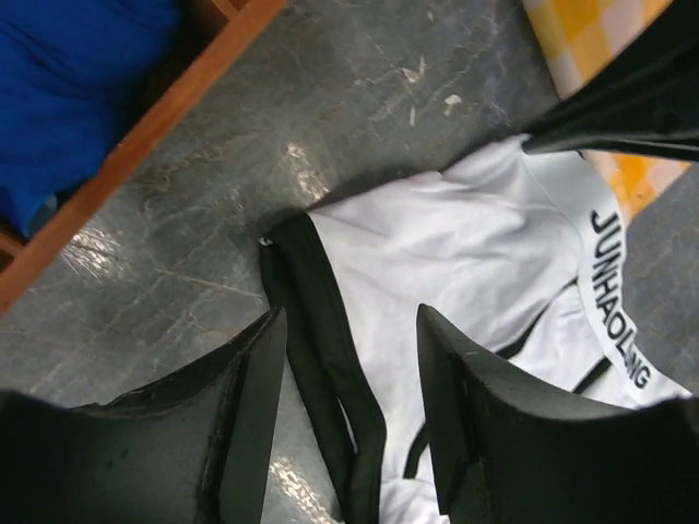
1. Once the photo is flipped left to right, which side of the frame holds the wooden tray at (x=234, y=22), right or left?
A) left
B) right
B)
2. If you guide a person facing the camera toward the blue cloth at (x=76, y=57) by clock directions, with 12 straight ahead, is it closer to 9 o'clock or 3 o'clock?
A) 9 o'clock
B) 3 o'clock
B)
